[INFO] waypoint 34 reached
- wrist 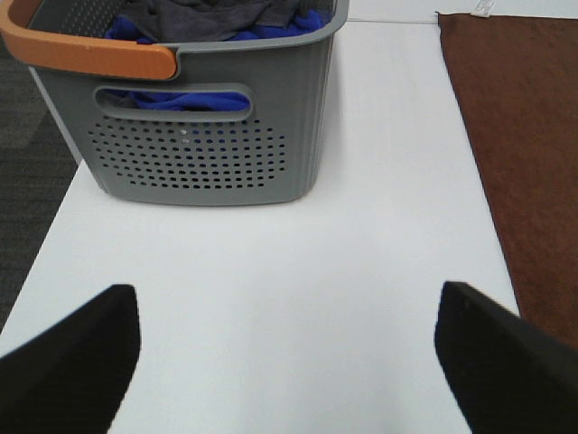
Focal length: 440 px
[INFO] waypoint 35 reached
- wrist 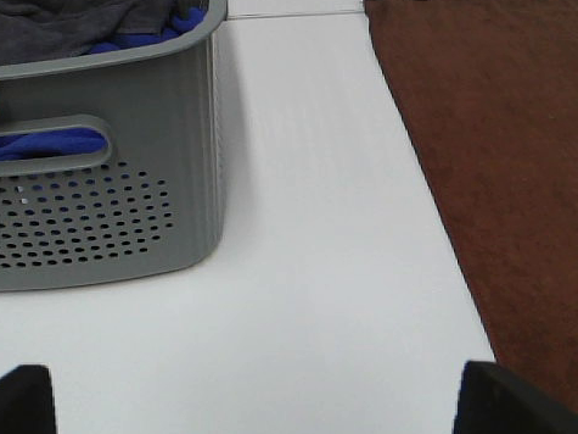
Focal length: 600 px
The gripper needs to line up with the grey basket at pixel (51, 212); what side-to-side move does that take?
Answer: 12.1 centimeters to the left
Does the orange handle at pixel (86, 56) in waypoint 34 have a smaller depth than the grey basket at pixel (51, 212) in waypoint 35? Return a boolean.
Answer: true
